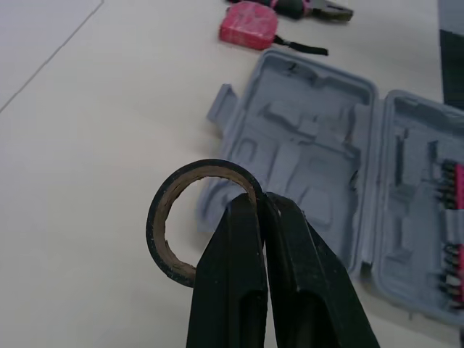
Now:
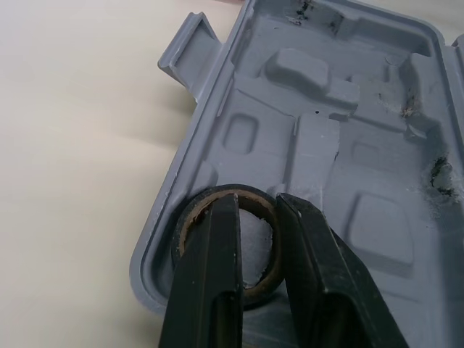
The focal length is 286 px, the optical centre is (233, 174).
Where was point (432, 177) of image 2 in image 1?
[351, 180]
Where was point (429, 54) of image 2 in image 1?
[368, 103]
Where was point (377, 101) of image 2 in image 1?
[329, 133]
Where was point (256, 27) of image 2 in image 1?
[261, 79]
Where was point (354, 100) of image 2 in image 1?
[314, 133]
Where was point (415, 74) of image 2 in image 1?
[355, 117]
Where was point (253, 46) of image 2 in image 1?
[258, 94]
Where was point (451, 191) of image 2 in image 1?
[355, 189]
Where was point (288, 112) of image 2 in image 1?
[274, 139]
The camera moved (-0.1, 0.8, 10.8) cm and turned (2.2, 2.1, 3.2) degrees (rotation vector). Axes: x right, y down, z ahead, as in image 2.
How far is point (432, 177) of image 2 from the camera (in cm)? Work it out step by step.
Same point in image 1: (351, 180)
Lens distortion: small
With the camera's turn undone = (351, 180) rotated by (-2.2, -2.1, -3.2) degrees = (339, 185)
Disparity in x = 339 - 432 = -93 px
Pixels from centre = 339 - 233 = 106 px
Depth = (focal length * move right - pixels from centre * move ahead) / disparity = (286 * (-0.1) - 106 * 10.8) / (-93) = (-28.6 - 1144.8) / (-93) = -1173.4 / (-93) = 12.6 cm
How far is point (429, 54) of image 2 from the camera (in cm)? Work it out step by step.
Same point in image 1: (368, 103)
Lens distortion: small
With the camera's turn undone = (368, 103) rotated by (-2.2, -2.1, -3.2) degrees = (351, 109)
Disparity in x = 351 - 429 = -78 px
Pixels from centre = 351 - 233 = 118 px
Depth = (focal length * move right - pixels from centre * move ahead) / disparity = (286 * (-0.1) - 118 * 10.8) / (-78) = (-28.6 - 1274.4) / (-78) = -1303 / (-78) = 16.7 cm
